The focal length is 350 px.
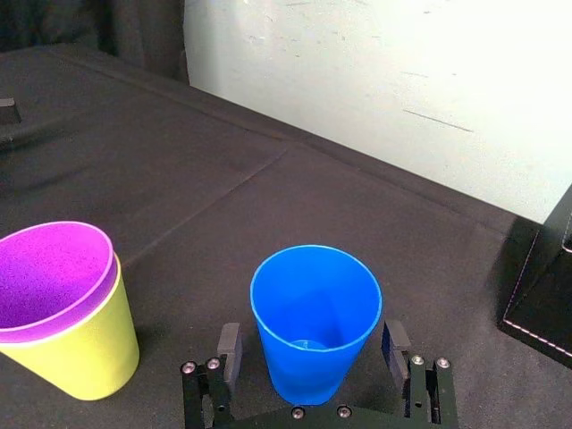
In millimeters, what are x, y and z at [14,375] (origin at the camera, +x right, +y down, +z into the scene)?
(-168, 95, 213)

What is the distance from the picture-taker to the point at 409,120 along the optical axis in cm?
63.7

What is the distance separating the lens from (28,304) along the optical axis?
18.2 cm

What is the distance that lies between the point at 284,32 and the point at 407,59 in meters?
0.263

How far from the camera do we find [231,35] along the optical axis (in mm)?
799

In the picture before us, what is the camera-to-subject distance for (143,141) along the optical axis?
0.423 meters

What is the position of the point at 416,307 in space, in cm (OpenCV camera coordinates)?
(9.6, 6.6, 26.4)

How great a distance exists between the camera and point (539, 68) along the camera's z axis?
0.482 metres

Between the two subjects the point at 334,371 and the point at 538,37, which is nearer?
the point at 334,371

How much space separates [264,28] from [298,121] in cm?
20.4

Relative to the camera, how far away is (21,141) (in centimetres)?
41.2

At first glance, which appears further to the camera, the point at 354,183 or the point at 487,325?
the point at 354,183

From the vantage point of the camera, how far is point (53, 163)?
38.2 cm

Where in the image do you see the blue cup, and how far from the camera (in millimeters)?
(315, 322), 225 millimeters

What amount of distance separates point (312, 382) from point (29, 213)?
30.3 cm

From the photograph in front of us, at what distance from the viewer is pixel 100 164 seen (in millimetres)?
385

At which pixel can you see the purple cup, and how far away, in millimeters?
(54, 273), 191 millimeters

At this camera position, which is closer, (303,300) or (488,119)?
(303,300)

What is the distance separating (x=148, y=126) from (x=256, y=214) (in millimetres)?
224
